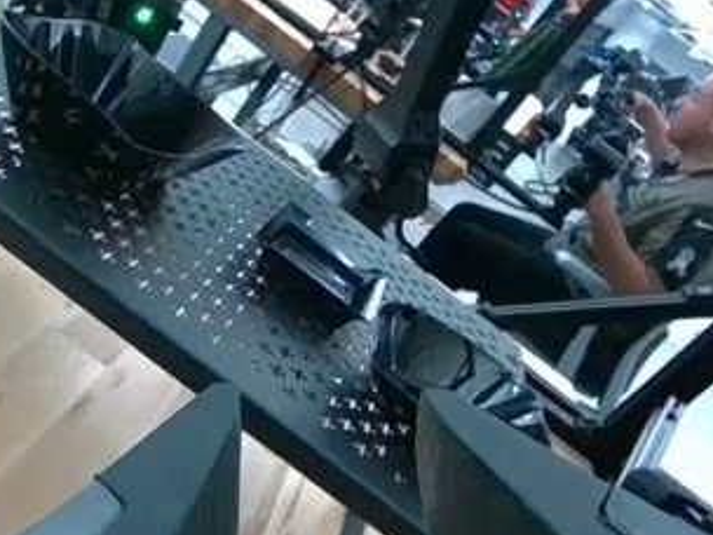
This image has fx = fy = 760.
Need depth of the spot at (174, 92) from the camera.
The camera is 34.5 centimeters from the spot at (174, 92).

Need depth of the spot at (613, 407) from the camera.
The camera is 86.8 centimeters from the spot at (613, 407).

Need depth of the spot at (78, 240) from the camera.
The camera is 25.5 centimeters from the spot at (78, 240).

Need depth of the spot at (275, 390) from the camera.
The camera is 26.3 centimeters from the spot at (275, 390).

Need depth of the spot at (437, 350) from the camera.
The camera is 32.1 centimeters from the spot at (437, 350).

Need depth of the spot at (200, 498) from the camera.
The camera is 6.9 centimeters from the spot at (200, 498).

